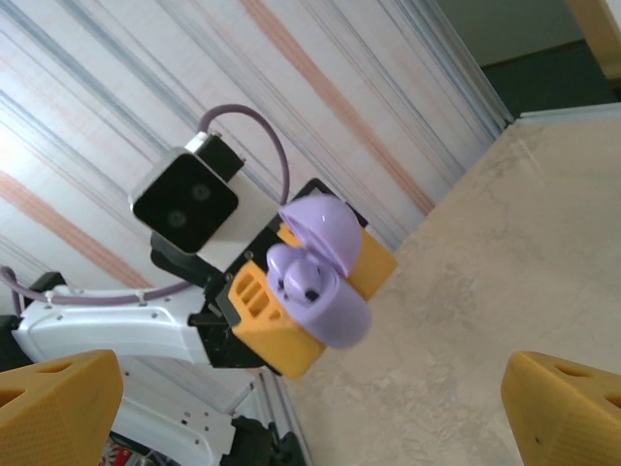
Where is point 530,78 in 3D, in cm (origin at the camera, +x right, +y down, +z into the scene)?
(146.8, -103.4, 252.6)

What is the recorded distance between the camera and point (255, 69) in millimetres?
707

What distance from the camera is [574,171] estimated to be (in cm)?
57.5

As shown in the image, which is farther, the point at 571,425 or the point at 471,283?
the point at 471,283

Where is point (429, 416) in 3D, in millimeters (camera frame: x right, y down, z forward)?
(147, 231, 472)

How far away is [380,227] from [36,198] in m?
0.662

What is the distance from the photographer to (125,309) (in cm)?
33.7

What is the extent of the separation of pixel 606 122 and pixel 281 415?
72.9cm

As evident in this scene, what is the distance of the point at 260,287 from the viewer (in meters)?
0.165

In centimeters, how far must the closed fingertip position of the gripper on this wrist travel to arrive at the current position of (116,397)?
5.0

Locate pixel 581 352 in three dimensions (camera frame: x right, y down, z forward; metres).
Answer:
(0.284, 0.127, 0.395)

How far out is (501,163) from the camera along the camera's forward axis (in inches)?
28.52

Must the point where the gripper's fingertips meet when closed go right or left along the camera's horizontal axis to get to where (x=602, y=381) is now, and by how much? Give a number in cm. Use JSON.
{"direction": "right", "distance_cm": 5.7}

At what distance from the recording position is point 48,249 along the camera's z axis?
0.680m

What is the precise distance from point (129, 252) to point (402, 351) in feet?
1.718

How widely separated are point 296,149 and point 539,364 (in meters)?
0.706

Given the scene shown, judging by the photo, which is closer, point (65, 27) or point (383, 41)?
point (65, 27)

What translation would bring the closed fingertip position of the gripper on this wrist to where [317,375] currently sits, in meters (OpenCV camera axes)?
(0.009, 0.224, 0.594)

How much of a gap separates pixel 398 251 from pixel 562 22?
245.1 centimetres

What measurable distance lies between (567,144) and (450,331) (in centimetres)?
37.9

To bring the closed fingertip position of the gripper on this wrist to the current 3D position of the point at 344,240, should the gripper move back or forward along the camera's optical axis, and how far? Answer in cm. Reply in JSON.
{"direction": "forward", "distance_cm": 1.9}

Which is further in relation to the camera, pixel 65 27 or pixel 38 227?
pixel 38 227

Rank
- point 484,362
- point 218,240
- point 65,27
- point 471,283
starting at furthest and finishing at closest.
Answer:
1. point 65,27
2. point 471,283
3. point 484,362
4. point 218,240

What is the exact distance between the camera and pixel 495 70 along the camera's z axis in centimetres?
301.4

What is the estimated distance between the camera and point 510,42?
2722 millimetres

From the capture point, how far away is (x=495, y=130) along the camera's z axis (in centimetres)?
85.3

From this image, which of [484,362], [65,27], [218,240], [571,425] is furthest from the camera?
[65,27]
